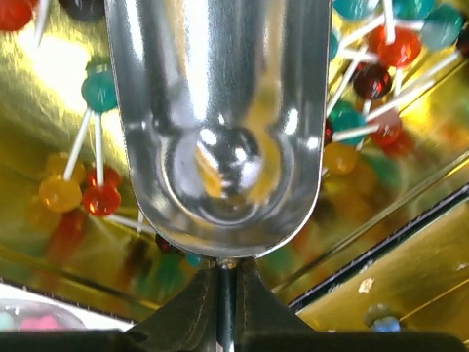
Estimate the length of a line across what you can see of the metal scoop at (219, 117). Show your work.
Physical span ≈ 6.2 cm
Edges: (121, 117), (323, 117)
Span in the image = 323 - 121 = 202 px
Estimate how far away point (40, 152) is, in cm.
14.2
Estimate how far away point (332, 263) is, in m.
0.150
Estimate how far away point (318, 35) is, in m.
0.109
